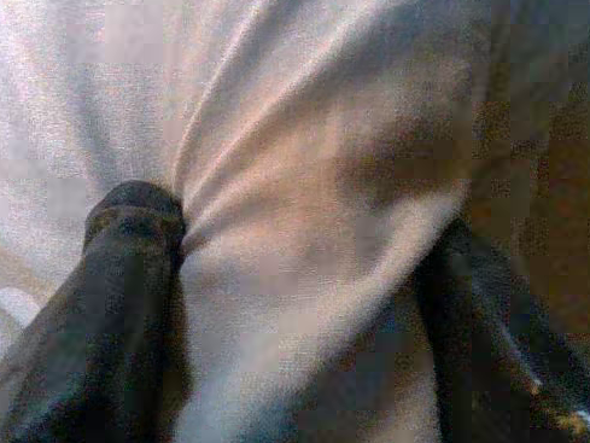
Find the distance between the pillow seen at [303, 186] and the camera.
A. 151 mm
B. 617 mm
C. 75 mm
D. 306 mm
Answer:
C.
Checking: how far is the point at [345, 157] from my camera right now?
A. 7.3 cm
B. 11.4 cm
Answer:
A.
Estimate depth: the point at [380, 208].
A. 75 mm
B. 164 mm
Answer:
A.
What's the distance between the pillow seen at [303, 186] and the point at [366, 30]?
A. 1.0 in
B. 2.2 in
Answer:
A.
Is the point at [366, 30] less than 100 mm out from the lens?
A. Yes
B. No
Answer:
A.
